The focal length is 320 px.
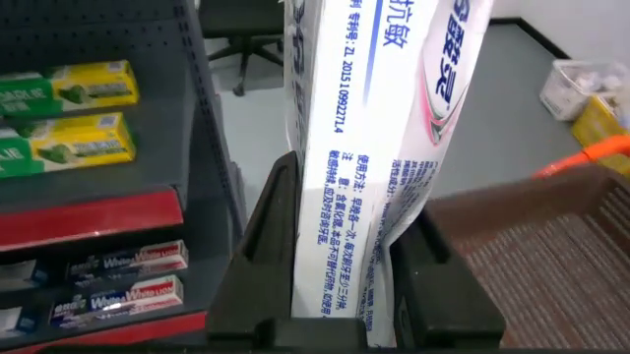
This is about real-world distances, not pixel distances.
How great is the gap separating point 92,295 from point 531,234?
835 mm

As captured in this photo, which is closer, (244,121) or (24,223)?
(24,223)

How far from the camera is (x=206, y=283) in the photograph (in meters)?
0.754

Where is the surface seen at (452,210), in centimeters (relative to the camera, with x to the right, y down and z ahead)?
(20.6, 5.2, 47.7)

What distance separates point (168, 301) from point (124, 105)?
433mm

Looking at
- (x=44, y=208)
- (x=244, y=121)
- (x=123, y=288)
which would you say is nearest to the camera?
(x=44, y=208)

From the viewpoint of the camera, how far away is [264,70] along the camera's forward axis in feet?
7.642

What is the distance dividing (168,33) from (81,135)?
24.7cm

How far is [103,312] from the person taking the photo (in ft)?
2.084

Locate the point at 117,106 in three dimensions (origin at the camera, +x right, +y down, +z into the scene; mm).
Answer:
(-271, -96, 442)

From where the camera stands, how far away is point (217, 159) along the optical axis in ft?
2.610

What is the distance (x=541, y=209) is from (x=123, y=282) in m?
0.812

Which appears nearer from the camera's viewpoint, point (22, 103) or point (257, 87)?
point (22, 103)

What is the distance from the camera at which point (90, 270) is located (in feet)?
2.244

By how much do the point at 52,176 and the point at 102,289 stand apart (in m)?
0.399

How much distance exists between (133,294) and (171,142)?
42.7 centimetres

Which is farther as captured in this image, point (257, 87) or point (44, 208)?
point (257, 87)

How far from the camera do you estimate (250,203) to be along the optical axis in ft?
5.551

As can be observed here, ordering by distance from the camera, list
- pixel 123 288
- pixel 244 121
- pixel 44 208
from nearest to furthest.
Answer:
pixel 44 208 < pixel 123 288 < pixel 244 121

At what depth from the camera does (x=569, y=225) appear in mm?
535

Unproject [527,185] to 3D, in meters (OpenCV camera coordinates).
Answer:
(0.331, 0.014, 0.496)

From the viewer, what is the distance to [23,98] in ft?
1.323

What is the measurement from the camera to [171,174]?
1.236ft
